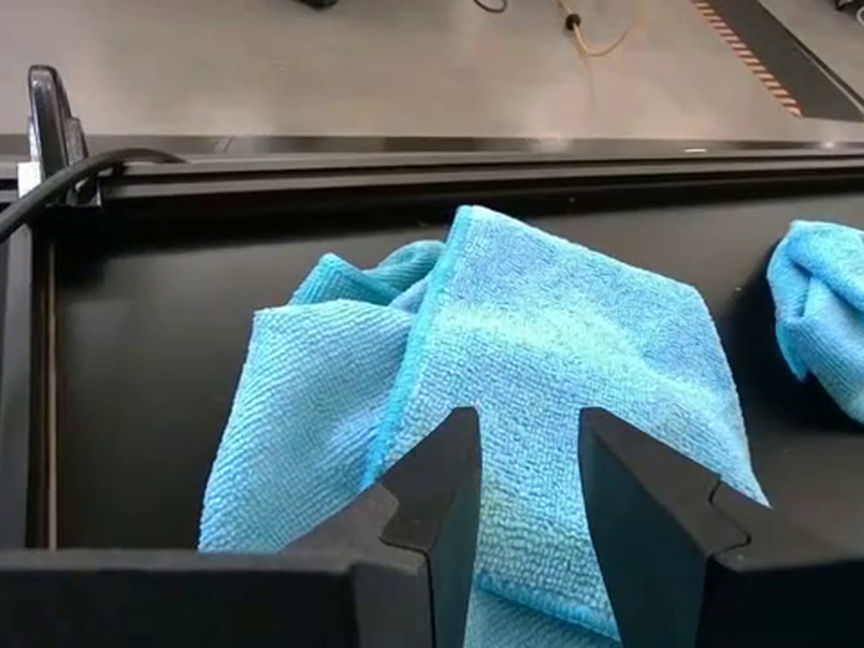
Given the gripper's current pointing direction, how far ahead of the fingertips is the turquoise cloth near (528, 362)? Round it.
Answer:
3 inches
